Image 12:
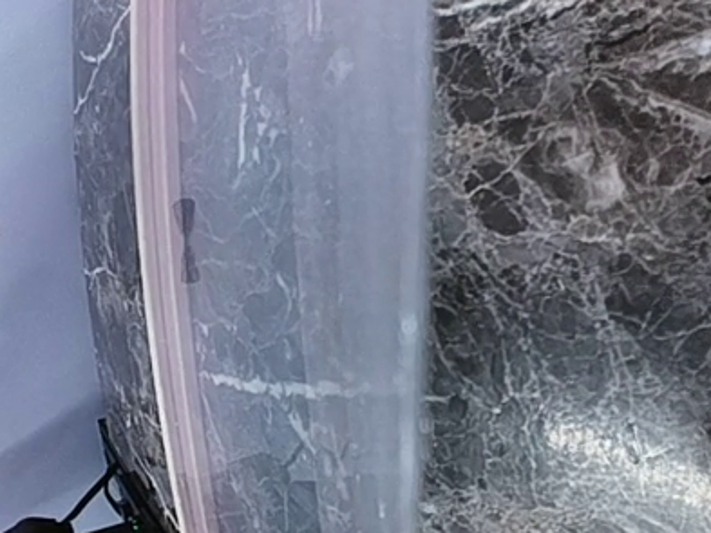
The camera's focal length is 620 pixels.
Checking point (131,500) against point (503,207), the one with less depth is point (503,207).
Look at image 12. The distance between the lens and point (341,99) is 0.177 m.
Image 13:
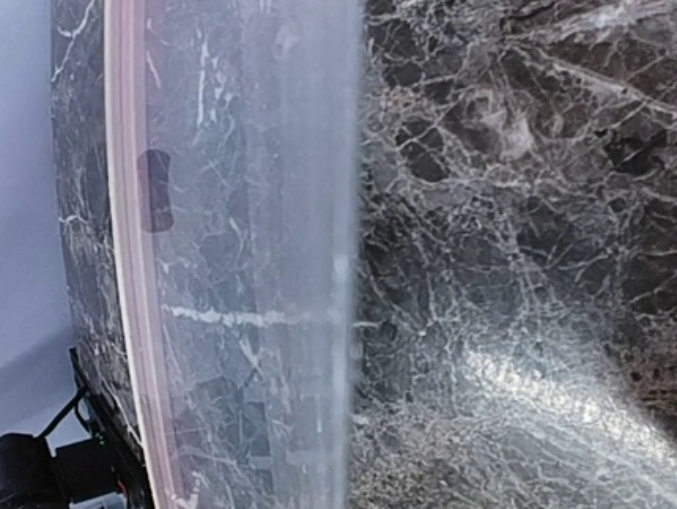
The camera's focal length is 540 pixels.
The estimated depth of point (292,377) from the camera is 0.205 m.
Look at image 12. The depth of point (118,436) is 0.588 m.
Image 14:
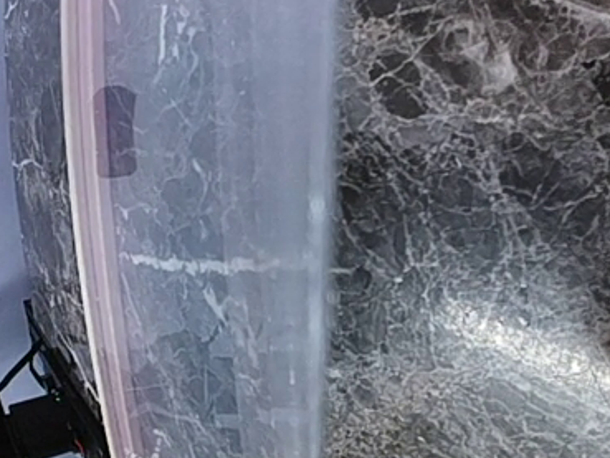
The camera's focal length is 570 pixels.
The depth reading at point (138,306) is 0.307 m.
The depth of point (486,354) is 0.126 m.
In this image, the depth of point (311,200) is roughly 0.167 m.
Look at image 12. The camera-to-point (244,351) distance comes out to 0.260 m.
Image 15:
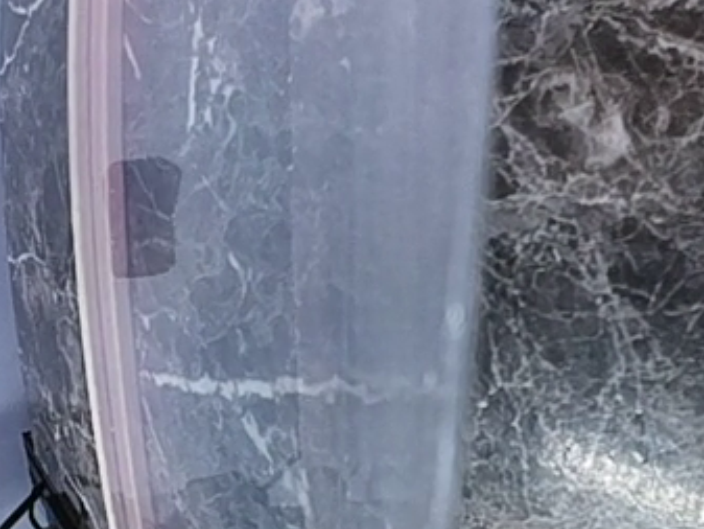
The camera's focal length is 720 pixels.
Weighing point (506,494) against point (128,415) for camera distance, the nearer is point (506,494).
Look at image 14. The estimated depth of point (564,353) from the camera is 0.110 m.
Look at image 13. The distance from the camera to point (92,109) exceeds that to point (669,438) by 0.298 m.
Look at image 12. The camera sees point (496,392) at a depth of 0.140 m.
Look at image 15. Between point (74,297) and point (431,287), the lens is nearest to point (431,287).
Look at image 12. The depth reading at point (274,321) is 0.231 m.
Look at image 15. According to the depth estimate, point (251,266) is 0.213 m from the camera.
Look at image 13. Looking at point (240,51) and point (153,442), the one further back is point (153,442).
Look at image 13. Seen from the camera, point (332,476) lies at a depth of 0.192 m.
